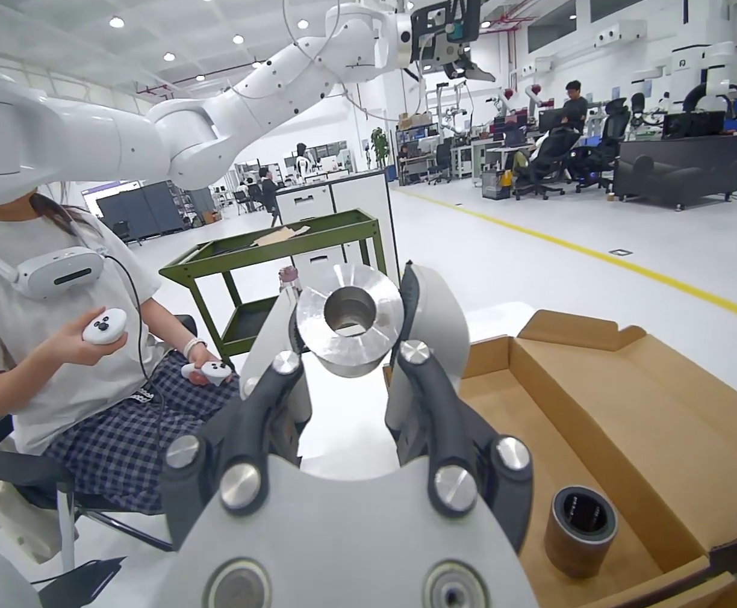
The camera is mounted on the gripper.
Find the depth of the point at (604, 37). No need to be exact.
approx. 467 centimeters
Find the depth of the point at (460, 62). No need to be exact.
approx. 44 centimeters
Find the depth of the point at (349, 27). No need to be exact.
approx. 41 centimeters
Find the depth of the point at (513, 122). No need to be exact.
approx. 394 centimeters
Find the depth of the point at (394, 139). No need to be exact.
approx. 577 centimeters
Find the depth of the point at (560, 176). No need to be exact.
approx. 405 centimeters
